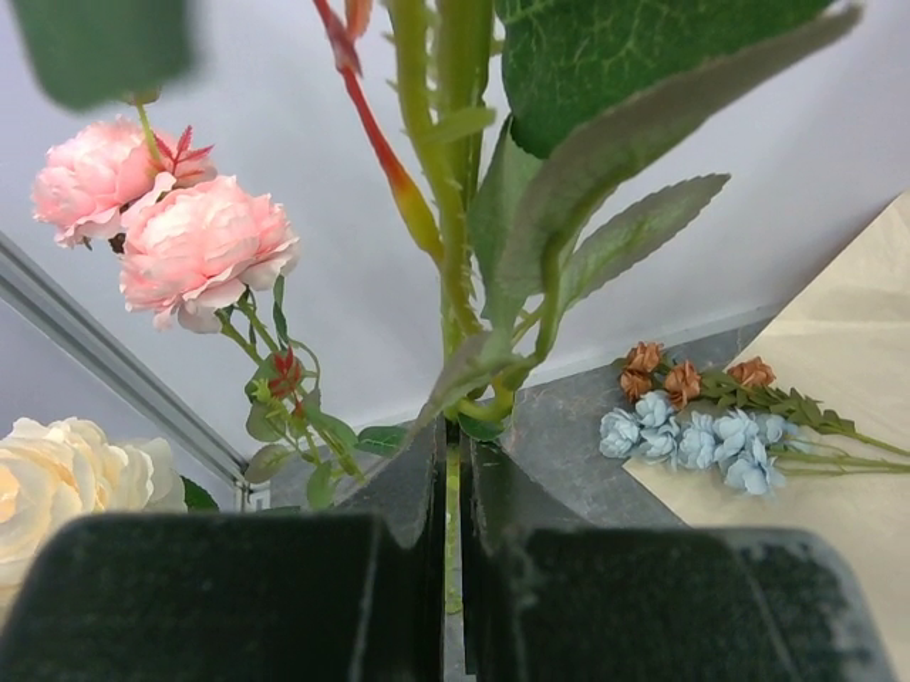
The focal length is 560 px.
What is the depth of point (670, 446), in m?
0.641
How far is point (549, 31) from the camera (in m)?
0.070
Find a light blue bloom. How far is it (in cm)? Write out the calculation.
Position in the image: (620, 434)
Edges: (620, 409), (620, 458)
Span in pixels = 458 - 409 = 49 px
True span ≈ 5.8 cm
Distance from the camera = focal length × true span / span in pixels = 560 × 5.8 / 49 = 66.3 cm
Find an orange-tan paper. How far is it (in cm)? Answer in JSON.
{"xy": [839, 344], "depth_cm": 70.6}
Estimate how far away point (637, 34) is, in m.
0.065
